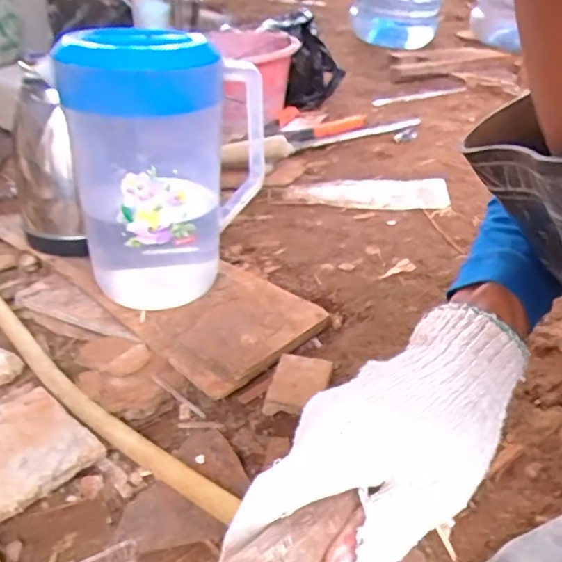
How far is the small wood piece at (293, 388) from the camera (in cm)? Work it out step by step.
Edges: (262, 412), (331, 362)
Physical size ≈ 8.1 cm
Size in the image = √((331 - 262)² + (412 - 362)²) = 85 px
Focal length ≈ 540 px
Depth = focal length · physical size / size in the image = 540 · 8.1 / 85 = 51.5 cm
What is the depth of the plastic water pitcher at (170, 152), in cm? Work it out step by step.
Edges: (157, 29), (157, 309)
Physical size ≈ 30.0 cm
Size in the image = 309 - 29 = 280 px
Depth = focal length · physical size / size in the image = 540 · 30.0 / 280 = 57.9 cm
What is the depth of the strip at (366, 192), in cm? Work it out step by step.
Edges: (282, 197), (448, 194)
Physical size ≈ 25.0 cm
Size in the image = √((448 - 282)² + (197 - 194)²) = 166 px
Depth = focal length · physical size / size in the image = 540 · 25.0 / 166 = 81.3 cm
